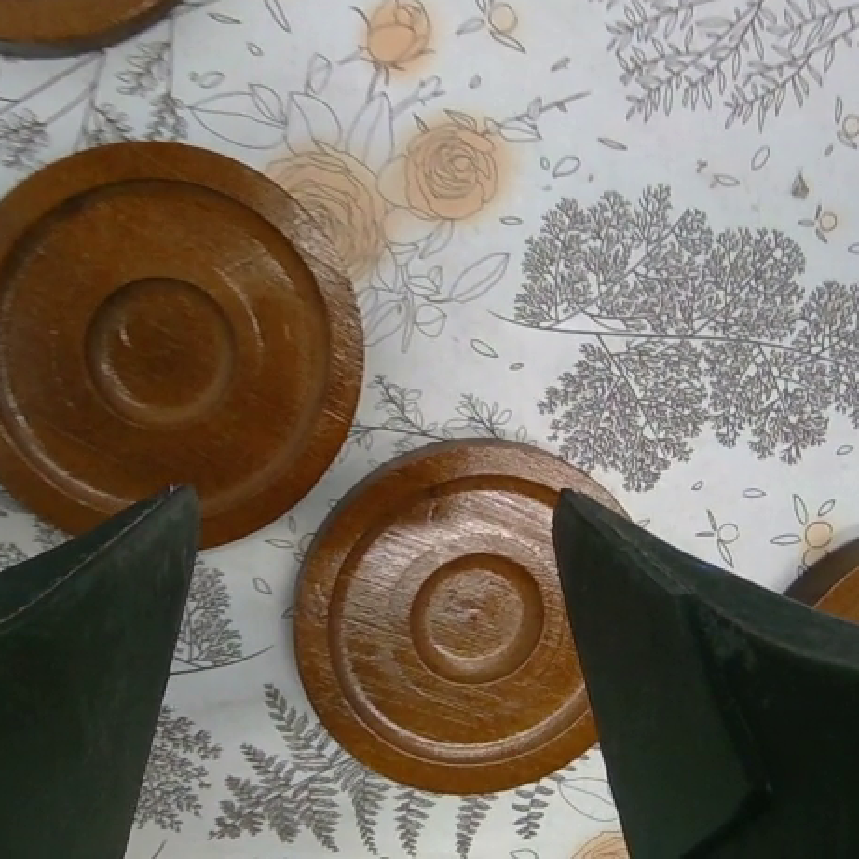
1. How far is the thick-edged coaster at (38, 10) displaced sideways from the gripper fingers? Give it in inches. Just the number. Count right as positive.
-3.3
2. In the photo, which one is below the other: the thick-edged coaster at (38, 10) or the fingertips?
the fingertips
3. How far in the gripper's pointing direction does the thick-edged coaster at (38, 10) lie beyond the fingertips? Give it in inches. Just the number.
4.3
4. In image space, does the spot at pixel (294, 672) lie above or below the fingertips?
below
